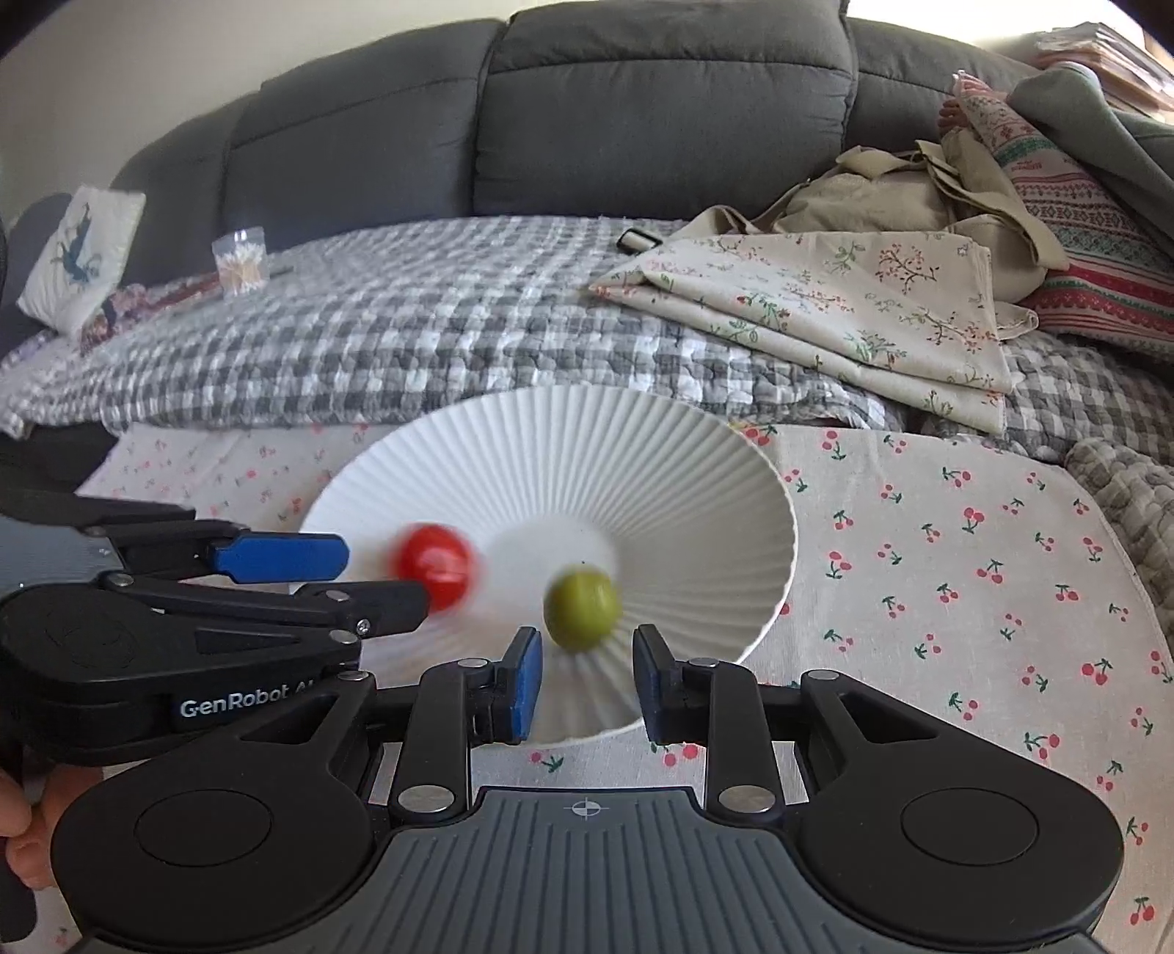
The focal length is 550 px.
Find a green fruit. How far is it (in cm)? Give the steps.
Position in the image: (580, 607)
Endpoints: (557, 577), (603, 639)
Span in the image = sqrt((603 - 557)**2 + (639 - 577)**2) = 77 px
Real span ~ 2.9 cm
Depth = focal length * real span / span in the image = 550 * 2.9 / 77 = 20.7 cm
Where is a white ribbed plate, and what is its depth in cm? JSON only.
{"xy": [625, 481], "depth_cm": 27.6}
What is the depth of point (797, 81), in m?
0.571
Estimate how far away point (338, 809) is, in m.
0.052
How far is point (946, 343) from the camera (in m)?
0.321
